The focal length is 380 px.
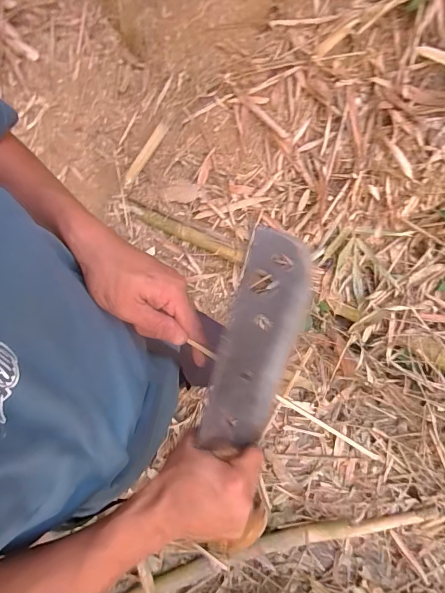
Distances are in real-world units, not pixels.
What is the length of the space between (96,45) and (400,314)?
1.37 m

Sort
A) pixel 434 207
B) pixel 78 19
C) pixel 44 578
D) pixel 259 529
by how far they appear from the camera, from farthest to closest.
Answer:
pixel 78 19 > pixel 434 207 > pixel 259 529 > pixel 44 578

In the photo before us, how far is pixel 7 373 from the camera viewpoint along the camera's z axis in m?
0.22

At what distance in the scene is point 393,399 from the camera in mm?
1371

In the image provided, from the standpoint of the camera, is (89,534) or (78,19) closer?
(89,534)

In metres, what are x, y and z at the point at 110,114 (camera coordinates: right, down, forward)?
(-0.380, -0.623, 1.331)

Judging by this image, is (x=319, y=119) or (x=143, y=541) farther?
(x=319, y=119)

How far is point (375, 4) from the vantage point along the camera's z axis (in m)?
1.06

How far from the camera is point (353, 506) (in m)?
1.36

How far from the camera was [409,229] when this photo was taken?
1213 mm

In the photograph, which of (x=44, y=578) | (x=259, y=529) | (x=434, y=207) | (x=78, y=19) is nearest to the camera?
(x=44, y=578)

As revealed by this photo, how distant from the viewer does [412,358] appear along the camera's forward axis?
125.1 centimetres

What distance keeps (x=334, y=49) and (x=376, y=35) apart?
0.12 meters

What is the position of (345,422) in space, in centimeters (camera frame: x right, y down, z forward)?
(46.2, 47.0, 138.6)

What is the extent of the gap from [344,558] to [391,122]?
1.47 meters

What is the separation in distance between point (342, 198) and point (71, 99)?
993 mm

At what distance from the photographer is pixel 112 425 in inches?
13.35

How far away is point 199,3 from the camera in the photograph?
3.919ft

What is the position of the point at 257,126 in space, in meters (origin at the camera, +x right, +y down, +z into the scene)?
(0.117, -0.535, 1.210)

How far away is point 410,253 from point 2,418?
4.232 ft

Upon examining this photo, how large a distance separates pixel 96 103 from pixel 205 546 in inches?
61.99

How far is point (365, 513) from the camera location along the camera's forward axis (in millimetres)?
1351
